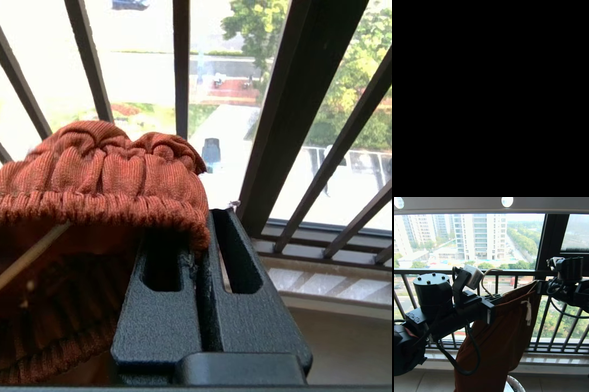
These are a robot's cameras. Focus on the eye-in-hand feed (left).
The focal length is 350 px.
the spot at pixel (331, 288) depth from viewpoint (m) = 1.002
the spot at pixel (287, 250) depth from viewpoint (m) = 0.989
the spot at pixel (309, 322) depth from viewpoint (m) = 1.227
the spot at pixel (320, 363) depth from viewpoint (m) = 1.162
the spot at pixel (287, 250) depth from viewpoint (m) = 0.989
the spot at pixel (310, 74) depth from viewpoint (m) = 0.490
